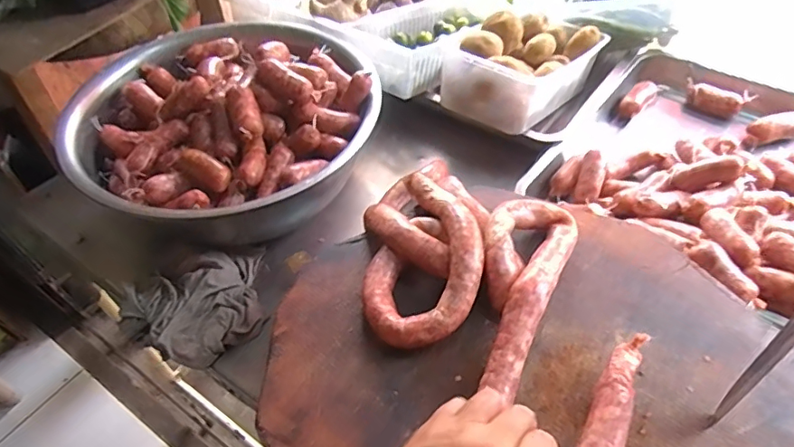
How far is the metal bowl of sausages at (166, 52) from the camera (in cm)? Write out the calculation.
Edges: (53, 133), (372, 133)
Real size ≈ 39.4 cm
Size in the image = 372 - 53 = 319 px
Focal length ≈ 520 px
Depth = focal length × real size / size in the image = 520 × 39.4 / 319 = 64.2 cm
